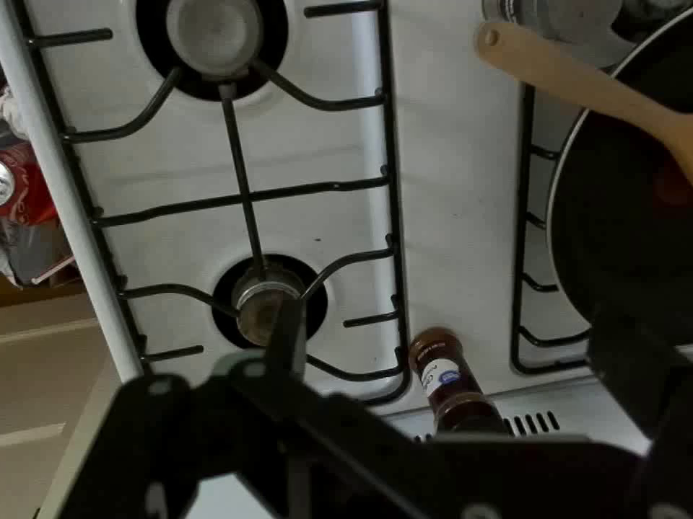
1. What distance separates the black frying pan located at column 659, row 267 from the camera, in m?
0.445
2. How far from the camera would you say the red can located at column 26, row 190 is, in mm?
571
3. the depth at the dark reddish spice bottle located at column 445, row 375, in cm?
43.1
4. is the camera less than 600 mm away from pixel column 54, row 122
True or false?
True.
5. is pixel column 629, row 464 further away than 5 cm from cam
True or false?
True.
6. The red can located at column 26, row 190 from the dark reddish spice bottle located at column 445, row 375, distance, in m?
0.480
